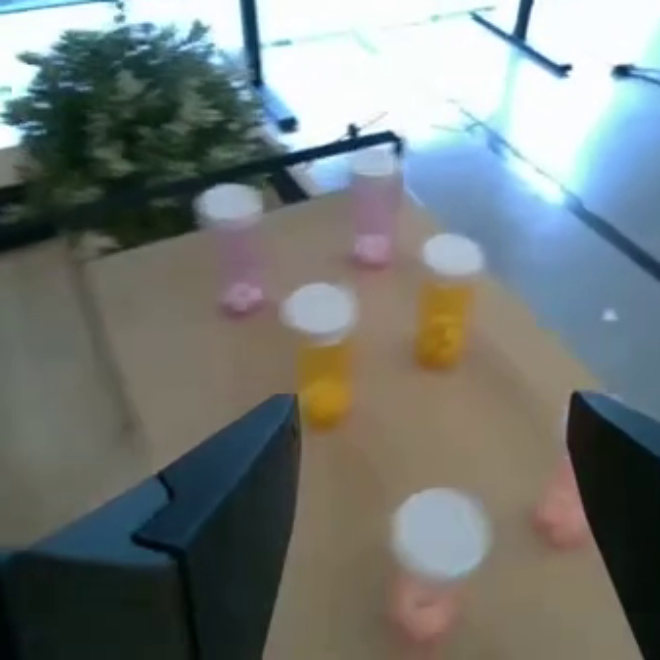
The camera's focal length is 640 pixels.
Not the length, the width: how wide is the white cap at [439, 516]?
2.7 cm
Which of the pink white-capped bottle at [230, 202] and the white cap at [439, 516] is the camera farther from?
the pink white-capped bottle
